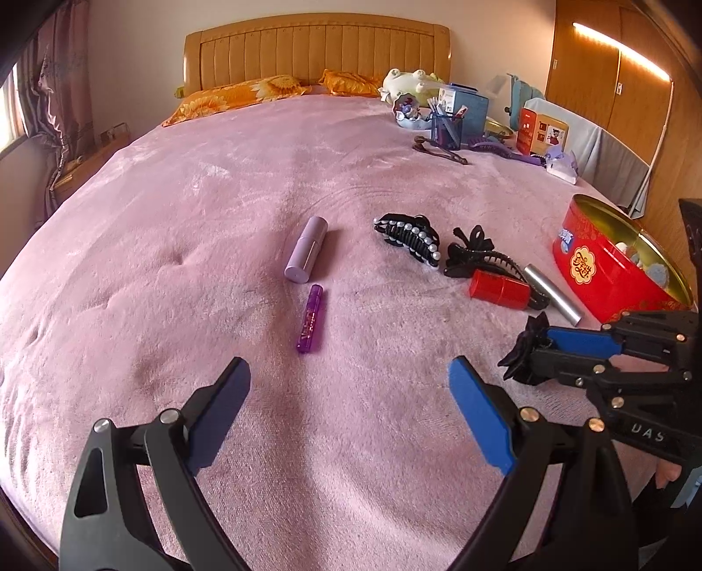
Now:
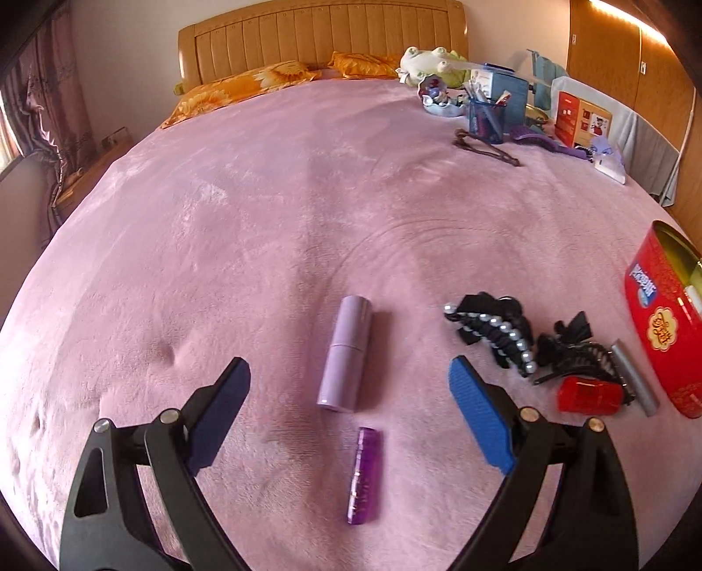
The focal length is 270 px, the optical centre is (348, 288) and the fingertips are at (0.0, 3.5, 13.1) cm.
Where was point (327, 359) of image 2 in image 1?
[295, 247]
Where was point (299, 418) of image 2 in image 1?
[271, 280]
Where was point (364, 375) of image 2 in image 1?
[318, 258]
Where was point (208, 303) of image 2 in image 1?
[214, 229]
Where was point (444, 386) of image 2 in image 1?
[372, 264]
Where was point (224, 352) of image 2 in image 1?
[224, 250]
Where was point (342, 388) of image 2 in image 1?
[303, 259]
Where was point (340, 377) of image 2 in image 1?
[302, 254]
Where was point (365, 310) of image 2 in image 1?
[323, 225]
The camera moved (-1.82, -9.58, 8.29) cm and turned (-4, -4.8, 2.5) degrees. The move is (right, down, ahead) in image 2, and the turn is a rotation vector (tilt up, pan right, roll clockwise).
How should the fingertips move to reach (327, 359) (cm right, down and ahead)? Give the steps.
Match in image 1: (295, 247)
Lens distortion: small
With the camera's turn undone = (295, 247) rotated by (4, 4.8, -2.5) degrees = (316, 230)
Disparity in y = 230 - 359 = -129 px
Pixels from centre = 230 - 288 = -58 px
Depth = (focal length * move down - pixels from centre * move ahead) / disparity = (270 * (-9.58) - (-58) * 8.29) / (-129) = (-2586.6 - (-480.82)) / (-129) = -2105.78 / (-129) = 16.3 cm
Right of the camera = (x - centre x) * depth / focal length = (327 - 348) * 16.3 / 270 = -1.3 cm
Down from the camera = (y - centre y) * depth / focal length = (359 - 288) * 16.3 / 270 = 4.3 cm
Offset = (right, down, depth) - fingertips = (-1.3, 4.3, 16.3) - (0.0, 3.5, 13.1) = (-1.3, 0.8, 3.2) cm
Between the fingers? no
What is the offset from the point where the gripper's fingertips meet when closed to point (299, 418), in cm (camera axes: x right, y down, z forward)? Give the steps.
Match in image 1: (271, 280)
Lens distortion: too large to triangulate
Depth ~ 14.2 cm
Right of the camera ~ -2.9 cm
Down from the camera ~ 7.5 cm
Offset = (right, down, depth) - fingertips = (-2.9, 7.5, 14.2) - (0.0, 3.5, 13.1) = (-2.9, 4.0, 1.1) cm
Between the fingers? no
